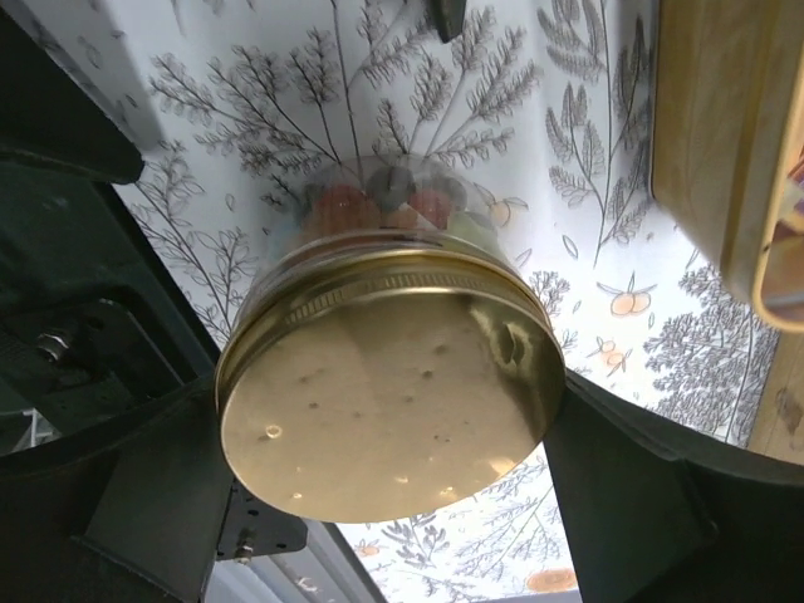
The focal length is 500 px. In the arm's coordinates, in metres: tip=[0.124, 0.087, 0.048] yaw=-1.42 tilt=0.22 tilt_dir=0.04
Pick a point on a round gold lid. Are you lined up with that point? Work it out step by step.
Round gold lid: at (395, 382)
Going straight down, the gripper lands at: (397, 370)
Error right in the image ≈ -0.001 m
Error up in the image ≈ 0.026 m (as if seen from straight overhead; perspective puts the point's pixel below the landing spot)
Image right, in the arm's axes = (cos(yaw), sin(yaw)) = (cos(-1.42), sin(-1.42)) = (0.150, -0.989)
Image up, in the arm's axes = (-sin(yaw), cos(yaw)) = (0.989, 0.150)
Move = error right · image right + error up · image up = -0.001 · (0.150, -0.989) + 0.026 · (0.989, 0.150) = (0.026, 0.005) m
Target = tip + move = (0.124, 0.087) + (0.026, 0.005) = (0.150, 0.092) m
Length of the move = √(0.026² + 0.005²) = 0.026 m
Lined up (within 0.02 m)? 0.026 ≥ 0.02, so no
